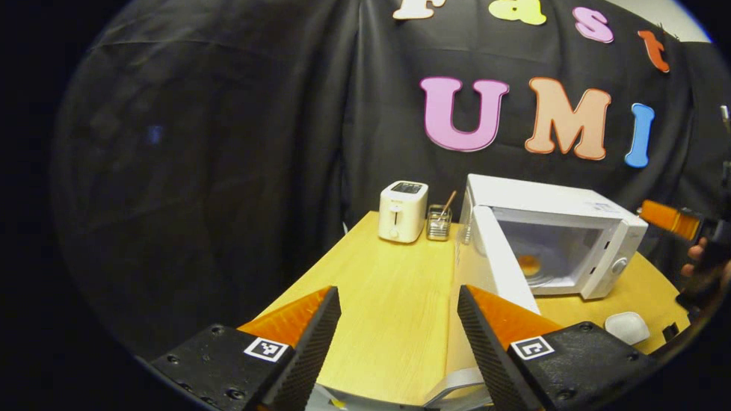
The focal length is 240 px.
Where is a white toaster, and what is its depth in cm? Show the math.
Pixel: (402, 211)
Opposite edges: (379, 209), (425, 214)
Apparent size = √((425 − 379)² + (214 − 209)²) = 46 px
Physical size ≈ 13.5 cm
Distance from the camera = focal length × physical size / apparent size = 240 × 13.5 / 46 = 70.4 cm
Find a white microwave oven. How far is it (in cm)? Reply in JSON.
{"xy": [556, 211], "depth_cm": 36.2}
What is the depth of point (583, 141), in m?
0.675
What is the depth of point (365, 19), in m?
0.774
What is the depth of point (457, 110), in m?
0.795
